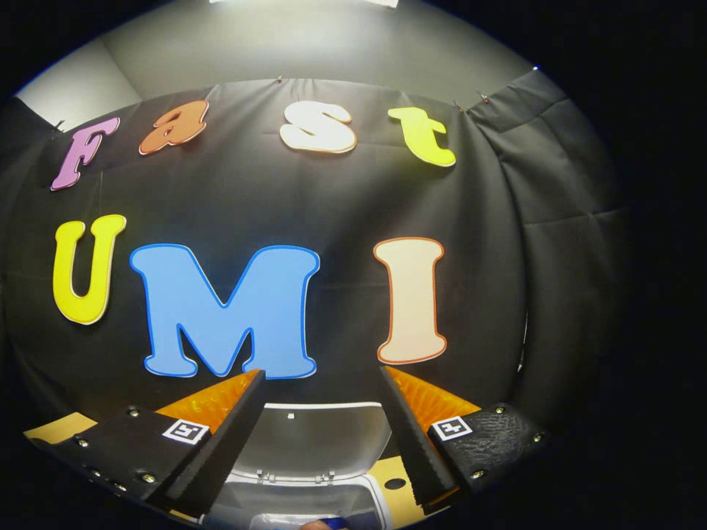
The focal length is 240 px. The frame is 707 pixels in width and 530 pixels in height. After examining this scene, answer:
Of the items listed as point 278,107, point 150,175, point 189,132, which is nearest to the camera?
point 150,175

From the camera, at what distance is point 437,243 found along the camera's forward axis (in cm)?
50.9

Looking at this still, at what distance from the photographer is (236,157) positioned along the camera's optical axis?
418 mm

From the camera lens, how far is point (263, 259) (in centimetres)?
39.7

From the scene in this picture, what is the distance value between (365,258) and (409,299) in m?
0.131

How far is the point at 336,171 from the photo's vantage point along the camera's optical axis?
477 mm

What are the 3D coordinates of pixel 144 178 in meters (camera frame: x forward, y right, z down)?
(0.335, -0.463, -0.235)

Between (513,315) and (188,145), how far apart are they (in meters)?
0.965

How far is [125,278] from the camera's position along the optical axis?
296mm

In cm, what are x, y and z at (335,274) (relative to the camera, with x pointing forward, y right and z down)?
(43.4, -3.3, 1.9)

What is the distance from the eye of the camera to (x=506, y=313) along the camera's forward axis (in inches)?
20.40

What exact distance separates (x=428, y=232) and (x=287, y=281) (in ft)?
1.073

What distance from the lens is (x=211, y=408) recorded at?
75 mm

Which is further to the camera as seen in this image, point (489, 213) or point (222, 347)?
point (489, 213)

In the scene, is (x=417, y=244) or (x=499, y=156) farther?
(x=499, y=156)

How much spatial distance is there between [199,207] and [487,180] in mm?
772

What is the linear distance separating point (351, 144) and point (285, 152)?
6.49 inches

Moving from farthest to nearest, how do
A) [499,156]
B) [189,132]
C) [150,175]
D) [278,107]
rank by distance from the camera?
[499,156] > [278,107] > [189,132] > [150,175]

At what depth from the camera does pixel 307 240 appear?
430 millimetres

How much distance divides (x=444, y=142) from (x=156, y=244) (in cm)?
81.4

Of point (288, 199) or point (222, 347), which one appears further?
point (288, 199)

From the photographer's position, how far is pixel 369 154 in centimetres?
51.3

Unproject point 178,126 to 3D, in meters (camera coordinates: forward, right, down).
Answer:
(0.377, -0.440, -0.431)
